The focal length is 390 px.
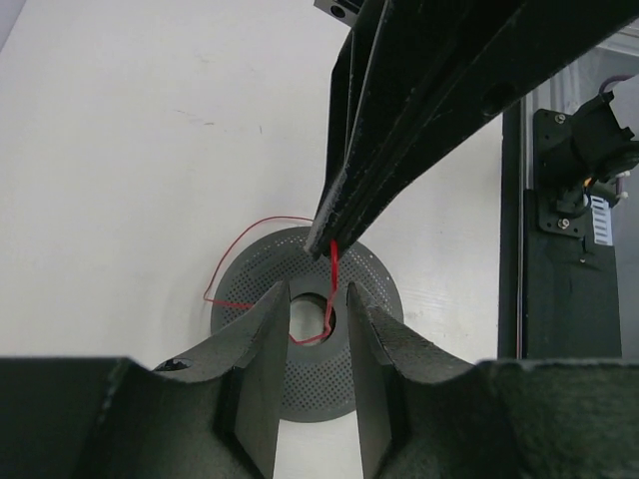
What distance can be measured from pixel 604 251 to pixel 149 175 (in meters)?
0.621

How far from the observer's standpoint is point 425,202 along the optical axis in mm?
532

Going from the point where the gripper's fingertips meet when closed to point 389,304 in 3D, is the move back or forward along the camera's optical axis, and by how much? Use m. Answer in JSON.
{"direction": "forward", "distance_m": 0.269}

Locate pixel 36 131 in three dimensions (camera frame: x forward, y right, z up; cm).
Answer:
(48.6, -35.8, 14.4)

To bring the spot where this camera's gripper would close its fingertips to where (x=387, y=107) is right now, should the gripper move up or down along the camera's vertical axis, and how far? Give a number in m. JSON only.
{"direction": "up", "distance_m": 0.057}

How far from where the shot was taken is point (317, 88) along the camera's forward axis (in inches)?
22.03

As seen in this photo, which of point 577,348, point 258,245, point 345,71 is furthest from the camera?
point 577,348

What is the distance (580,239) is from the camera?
0.540m

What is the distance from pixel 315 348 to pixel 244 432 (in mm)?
341

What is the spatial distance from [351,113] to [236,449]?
11.6cm

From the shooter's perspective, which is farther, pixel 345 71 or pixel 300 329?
pixel 300 329

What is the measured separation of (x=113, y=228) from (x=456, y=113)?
1.502 feet

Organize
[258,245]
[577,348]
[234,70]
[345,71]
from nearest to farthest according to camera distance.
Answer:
[345,71], [258,245], [577,348], [234,70]

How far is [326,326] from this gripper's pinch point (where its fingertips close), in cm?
28.4

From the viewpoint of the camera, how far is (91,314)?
17.15 inches

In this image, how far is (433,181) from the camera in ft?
1.781

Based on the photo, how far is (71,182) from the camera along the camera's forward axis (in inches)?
18.67

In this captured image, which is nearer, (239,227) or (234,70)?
(239,227)

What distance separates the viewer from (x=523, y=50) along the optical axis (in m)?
0.095

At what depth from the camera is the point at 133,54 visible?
535 mm

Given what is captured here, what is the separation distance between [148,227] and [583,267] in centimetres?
57.3

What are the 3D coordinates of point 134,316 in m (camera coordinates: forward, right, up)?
(0.441, -0.212, -0.080)

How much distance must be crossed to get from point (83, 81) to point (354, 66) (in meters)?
0.521

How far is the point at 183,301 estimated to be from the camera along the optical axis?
17.83 inches

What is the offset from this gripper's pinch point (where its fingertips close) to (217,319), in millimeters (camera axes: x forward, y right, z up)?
(241, -103, -57)

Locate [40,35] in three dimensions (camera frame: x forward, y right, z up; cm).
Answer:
(52.3, -37.9, 28.4)
